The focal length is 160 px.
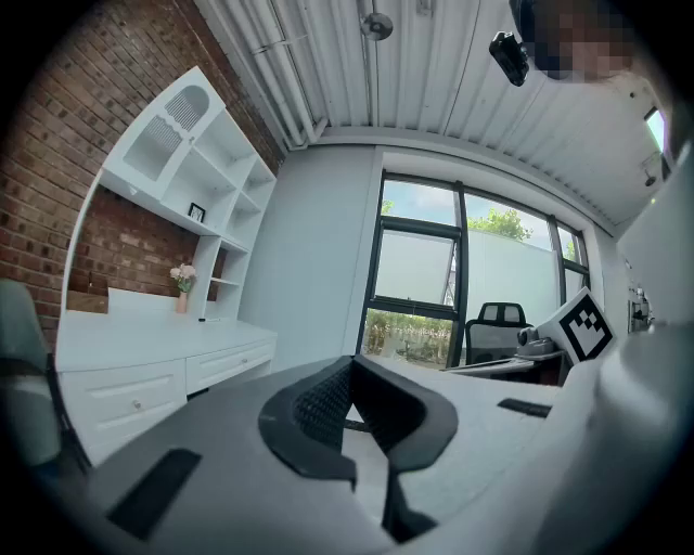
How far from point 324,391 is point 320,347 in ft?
4.194

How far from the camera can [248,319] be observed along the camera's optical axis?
4.346 feet

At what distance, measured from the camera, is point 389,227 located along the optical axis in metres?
1.663

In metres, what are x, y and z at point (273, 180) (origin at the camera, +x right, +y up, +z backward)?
(-0.634, 0.819, -1.202)

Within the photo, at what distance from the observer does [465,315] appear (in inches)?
53.33

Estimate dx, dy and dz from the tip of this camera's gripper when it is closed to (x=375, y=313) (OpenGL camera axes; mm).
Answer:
(252, -303, -1433)

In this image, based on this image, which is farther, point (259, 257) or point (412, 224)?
point (412, 224)

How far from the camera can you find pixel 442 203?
170.0 centimetres

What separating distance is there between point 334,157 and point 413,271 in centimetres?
151.9

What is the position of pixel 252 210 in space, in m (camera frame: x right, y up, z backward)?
(-0.766, 0.525, -1.140)

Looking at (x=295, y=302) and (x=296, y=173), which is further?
(x=296, y=173)

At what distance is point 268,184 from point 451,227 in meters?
1.829

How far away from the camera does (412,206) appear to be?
172.1 cm

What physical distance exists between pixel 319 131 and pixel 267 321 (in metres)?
2.001

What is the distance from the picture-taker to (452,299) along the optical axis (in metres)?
1.512

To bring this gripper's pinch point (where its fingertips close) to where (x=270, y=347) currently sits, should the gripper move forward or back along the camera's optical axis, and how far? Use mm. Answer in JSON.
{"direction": "forward", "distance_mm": 801}

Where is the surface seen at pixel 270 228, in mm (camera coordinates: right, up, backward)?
(-763, 477, -1477)

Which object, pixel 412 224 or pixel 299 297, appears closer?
pixel 299 297

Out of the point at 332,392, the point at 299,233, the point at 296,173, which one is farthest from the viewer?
the point at 296,173

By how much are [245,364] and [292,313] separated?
624mm

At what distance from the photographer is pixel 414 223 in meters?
1.611

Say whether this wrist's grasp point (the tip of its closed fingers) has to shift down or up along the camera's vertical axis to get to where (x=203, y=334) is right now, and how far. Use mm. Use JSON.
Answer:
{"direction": "down", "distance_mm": 216}

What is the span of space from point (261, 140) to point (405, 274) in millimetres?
2018

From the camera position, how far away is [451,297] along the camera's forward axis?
152.5 cm

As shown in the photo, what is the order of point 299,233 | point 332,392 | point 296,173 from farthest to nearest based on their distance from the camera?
point 296,173 > point 299,233 > point 332,392

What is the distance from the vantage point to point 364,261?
4.338 feet

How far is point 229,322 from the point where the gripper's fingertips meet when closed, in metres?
1.150
